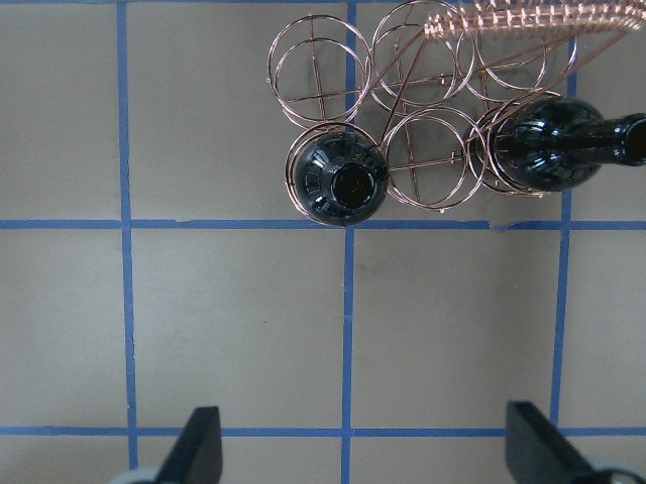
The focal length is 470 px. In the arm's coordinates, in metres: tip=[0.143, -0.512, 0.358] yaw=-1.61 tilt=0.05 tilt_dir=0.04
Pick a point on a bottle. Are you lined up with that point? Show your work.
Bottle: pixel (557, 141)
Going straight down, the gripper lands at: (338, 282)
Error right in the picture ≈ 0.149 m
Error up in the picture ≈ 0.120 m
Picture right, in the arm's axes = (cos(yaw), sin(yaw)) = (cos(-1.61), sin(-1.61)) = (-0.039, -0.999)
Picture up, in the arm's axes = (-sin(yaw), cos(yaw)) = (0.999, -0.039)
Move = error right × picture right + error up × picture up = 0.149 × (-0.039, -0.999) + 0.120 × (0.999, -0.039) = (0.114, -0.154) m
Target = tip + move = (0.143, -0.512) + (0.114, -0.154) = (0.257, -0.666) m
Length of the move = √(0.114² + (-0.154)²) = 0.192 m
Lined up (within 0.02 m)? 0.192 ≥ 0.02, so no
